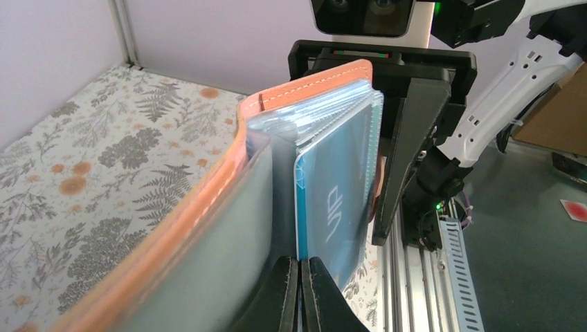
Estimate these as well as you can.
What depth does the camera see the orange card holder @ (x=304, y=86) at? 3.9 inches.
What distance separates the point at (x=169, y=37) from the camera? 30.5 inches.
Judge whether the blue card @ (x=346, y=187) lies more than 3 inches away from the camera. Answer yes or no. Yes.
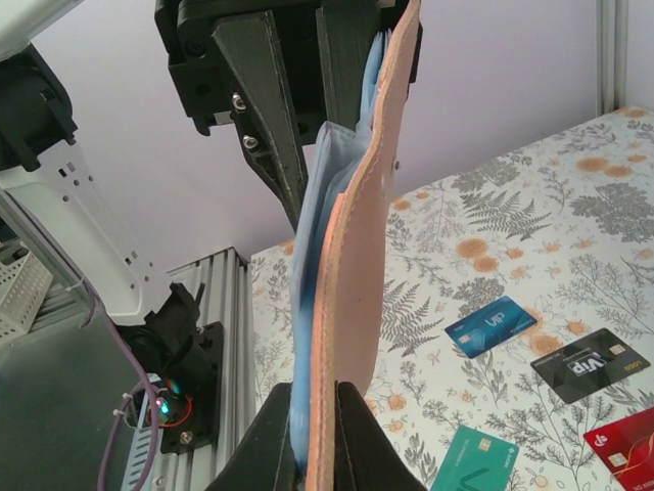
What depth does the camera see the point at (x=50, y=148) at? 14.5 inches.
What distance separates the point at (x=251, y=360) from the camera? 23.3 inches.
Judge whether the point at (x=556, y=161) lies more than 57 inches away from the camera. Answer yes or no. No.
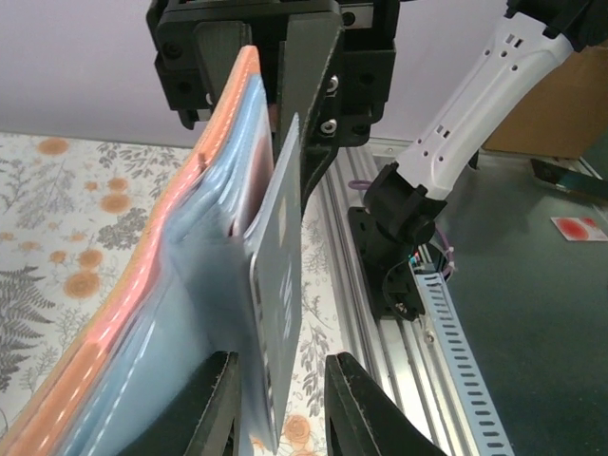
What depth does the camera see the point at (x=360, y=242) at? 23.9 inches.
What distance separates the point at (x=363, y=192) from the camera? 27.9 inches.
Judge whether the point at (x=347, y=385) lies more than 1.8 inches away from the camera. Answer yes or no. Yes.
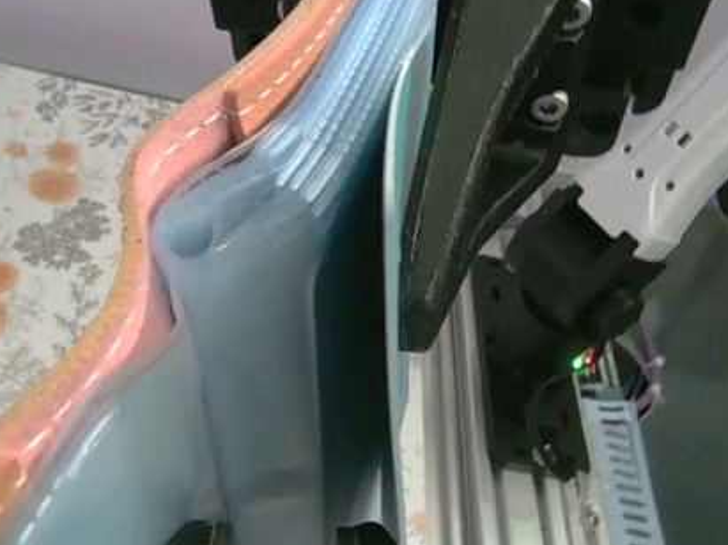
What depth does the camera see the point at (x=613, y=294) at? 19.4 inches.
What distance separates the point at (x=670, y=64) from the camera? 6.5 inches.
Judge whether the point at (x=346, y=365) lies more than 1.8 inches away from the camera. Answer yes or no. Yes.
